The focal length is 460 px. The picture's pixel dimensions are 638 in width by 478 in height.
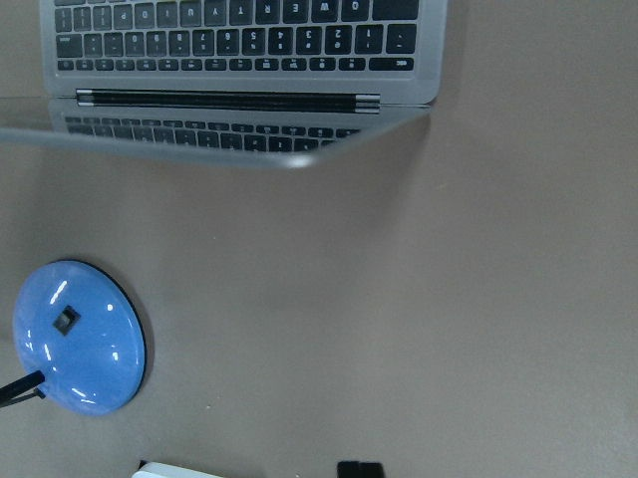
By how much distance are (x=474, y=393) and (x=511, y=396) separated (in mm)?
23

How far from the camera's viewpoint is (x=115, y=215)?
37.0cm

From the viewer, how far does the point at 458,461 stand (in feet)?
1.015

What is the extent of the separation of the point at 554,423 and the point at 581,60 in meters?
0.213

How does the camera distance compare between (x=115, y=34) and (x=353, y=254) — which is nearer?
(x=353, y=254)

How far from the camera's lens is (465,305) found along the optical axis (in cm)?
28.9

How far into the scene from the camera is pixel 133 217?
0.365m

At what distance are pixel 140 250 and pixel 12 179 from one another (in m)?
0.143

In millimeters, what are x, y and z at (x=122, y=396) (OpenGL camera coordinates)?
(-168, -135, -390)

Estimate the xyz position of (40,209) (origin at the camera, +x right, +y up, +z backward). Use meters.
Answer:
(-0.241, 0.024, -0.397)

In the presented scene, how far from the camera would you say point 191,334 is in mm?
366

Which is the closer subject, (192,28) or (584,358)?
(584,358)

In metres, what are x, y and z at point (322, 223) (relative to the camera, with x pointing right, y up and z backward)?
(0.002, 0.009, -0.311)

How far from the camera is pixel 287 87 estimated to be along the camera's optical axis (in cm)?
29.4

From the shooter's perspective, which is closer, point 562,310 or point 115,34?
point 562,310

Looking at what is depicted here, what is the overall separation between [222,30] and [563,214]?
0.785ft

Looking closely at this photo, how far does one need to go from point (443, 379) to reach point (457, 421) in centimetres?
3.0

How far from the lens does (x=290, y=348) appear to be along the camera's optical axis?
1.107ft

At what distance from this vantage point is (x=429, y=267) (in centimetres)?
29.2

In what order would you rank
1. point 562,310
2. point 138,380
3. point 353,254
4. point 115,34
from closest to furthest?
1. point 562,310
2. point 353,254
3. point 115,34
4. point 138,380

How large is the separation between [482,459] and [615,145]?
210mm

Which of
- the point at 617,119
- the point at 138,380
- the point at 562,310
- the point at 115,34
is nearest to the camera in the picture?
the point at 617,119

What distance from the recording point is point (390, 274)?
30.1cm
